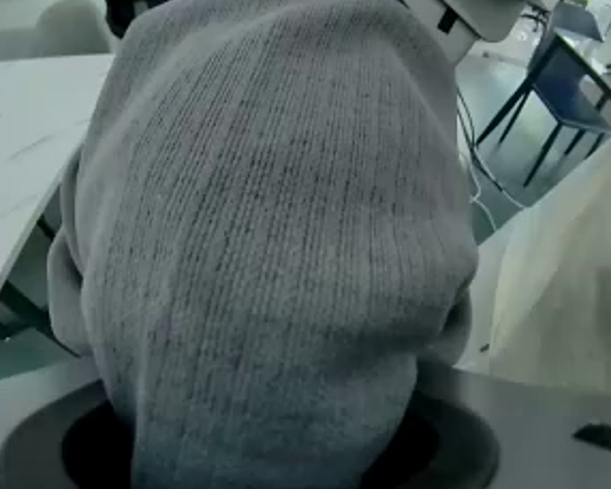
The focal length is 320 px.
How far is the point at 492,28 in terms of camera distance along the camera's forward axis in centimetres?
12.4

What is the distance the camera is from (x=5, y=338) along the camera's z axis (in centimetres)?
84.7

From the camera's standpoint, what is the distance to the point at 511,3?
11.5 centimetres

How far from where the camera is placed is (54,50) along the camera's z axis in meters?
0.759

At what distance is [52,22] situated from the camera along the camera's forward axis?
2.330 feet

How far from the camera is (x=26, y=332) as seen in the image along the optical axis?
34.49 inches

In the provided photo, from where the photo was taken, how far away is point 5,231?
13.30 inches

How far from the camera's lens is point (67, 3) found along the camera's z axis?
70.4 centimetres

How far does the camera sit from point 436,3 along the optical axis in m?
0.121
